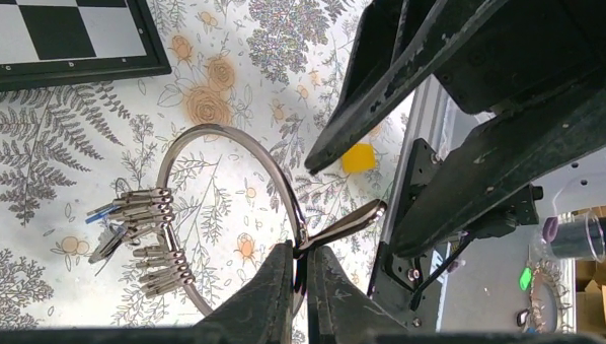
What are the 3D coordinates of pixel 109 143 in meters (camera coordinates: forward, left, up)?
(0.308, 0.135, 0.019)

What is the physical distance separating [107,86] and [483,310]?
1.783 ft

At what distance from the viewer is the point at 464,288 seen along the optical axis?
57.4 centimetres

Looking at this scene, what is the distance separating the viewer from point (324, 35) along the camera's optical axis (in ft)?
1.666

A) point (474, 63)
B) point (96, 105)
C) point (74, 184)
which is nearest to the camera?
point (474, 63)

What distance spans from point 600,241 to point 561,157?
2.500 ft

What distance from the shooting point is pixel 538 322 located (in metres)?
0.696

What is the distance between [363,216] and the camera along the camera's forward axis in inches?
5.16

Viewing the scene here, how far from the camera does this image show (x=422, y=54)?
11.7 centimetres

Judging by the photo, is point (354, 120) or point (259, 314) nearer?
point (259, 314)

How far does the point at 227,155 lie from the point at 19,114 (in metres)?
0.151

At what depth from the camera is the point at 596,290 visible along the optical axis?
2626 mm

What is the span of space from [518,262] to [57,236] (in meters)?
0.683

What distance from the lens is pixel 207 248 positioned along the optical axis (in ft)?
1.106

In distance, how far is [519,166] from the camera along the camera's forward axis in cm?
12.1

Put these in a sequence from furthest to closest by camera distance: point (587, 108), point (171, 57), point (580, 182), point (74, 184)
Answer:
point (580, 182)
point (171, 57)
point (74, 184)
point (587, 108)

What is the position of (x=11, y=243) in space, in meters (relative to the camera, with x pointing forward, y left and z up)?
(0.254, 0.170, -0.042)

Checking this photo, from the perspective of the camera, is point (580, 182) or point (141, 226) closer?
point (141, 226)

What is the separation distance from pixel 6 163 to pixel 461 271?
0.524 m

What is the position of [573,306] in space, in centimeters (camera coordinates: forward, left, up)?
(82.2, -53.1, -26.4)

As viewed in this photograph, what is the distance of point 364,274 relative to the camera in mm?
450

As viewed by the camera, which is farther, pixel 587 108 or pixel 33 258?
pixel 33 258

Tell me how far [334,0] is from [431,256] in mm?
331
